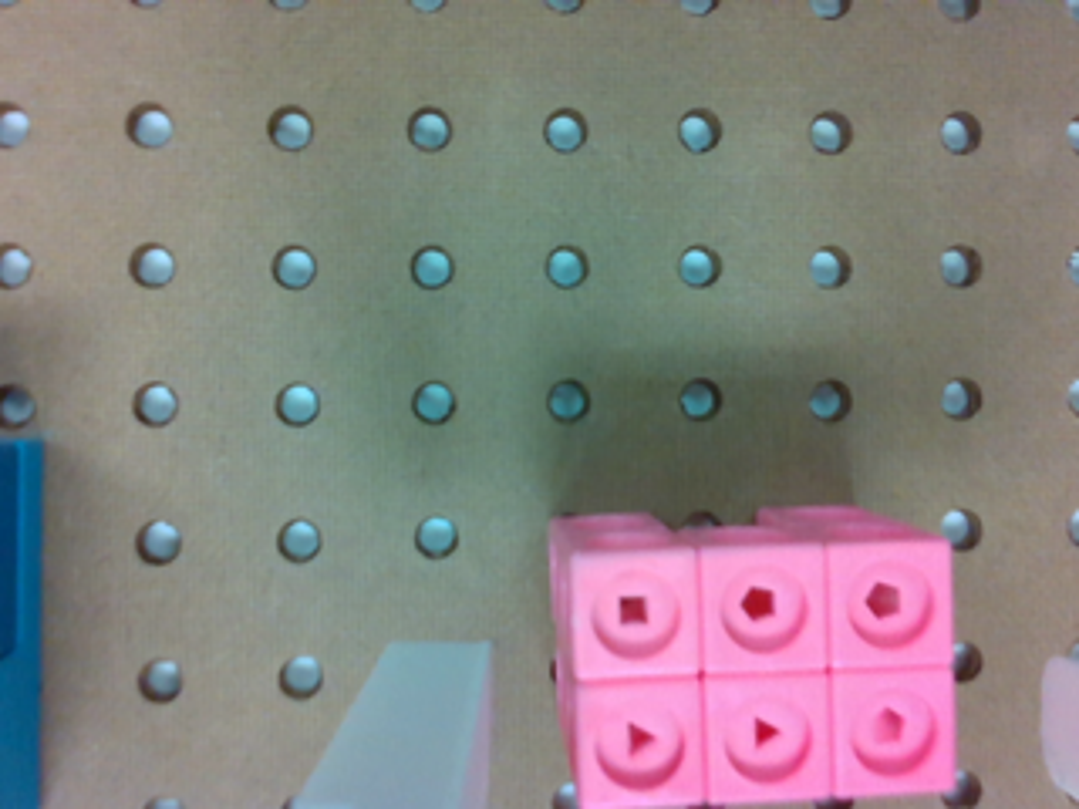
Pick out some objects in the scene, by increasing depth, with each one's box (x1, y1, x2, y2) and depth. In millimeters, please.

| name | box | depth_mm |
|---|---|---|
| pink plastic block | [566, 678, 705, 809] | 161 |
| pink plastic block | [550, 519, 701, 681] | 162 |
| pink plastic block | [705, 674, 833, 806] | 162 |
| pink plastic block | [691, 526, 826, 674] | 164 |
| pink plastic block | [826, 536, 954, 671] | 164 |
| pink plastic block | [833, 667, 954, 799] | 165 |
| pink plastic block | [755, 506, 931, 543] | 181 |
| pink plastic block | [550, 512, 671, 620] | 182 |
| blue plastic block | [0, 442, 44, 809] | 182 |
| pink plastic block | [556, 661, 577, 748] | 184 |

